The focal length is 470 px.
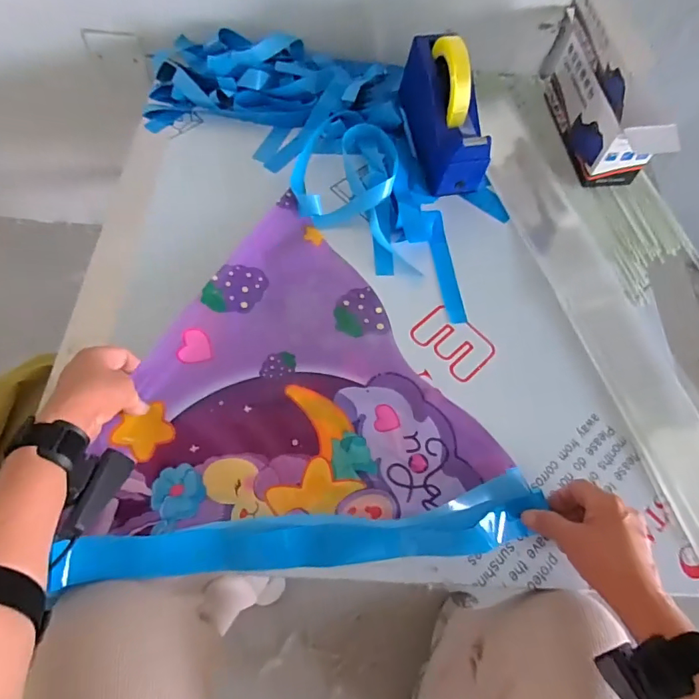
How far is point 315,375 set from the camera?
544mm

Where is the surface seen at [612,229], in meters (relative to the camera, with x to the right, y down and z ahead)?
(0.373, -0.170, 0.671)

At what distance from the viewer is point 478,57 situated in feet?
2.66

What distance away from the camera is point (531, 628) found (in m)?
0.45

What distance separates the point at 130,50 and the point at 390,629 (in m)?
1.08

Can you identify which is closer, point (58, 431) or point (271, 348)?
point (58, 431)

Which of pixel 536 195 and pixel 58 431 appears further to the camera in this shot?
pixel 536 195

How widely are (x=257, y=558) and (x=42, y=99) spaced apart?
1567 mm

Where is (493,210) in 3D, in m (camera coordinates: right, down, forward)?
(0.208, -0.200, 0.684)

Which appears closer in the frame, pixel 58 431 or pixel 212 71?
pixel 58 431

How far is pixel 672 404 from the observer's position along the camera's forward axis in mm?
541

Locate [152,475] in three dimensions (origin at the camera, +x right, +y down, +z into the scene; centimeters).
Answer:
(-19.9, 12.7, 47.8)

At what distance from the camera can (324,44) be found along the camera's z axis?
944 mm

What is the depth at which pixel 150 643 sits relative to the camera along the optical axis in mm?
393

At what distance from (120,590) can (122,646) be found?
0.146ft

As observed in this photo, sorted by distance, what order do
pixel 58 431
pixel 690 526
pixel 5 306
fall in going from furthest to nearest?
pixel 5 306
pixel 690 526
pixel 58 431

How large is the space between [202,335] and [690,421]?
0.56 m

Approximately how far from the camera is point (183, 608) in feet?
1.45

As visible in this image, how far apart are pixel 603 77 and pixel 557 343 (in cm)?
36.6

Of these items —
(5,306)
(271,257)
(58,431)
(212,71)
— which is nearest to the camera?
(58,431)

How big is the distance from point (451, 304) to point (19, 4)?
59.72 inches

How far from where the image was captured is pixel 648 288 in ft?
2.03

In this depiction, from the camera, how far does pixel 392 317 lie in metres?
0.59
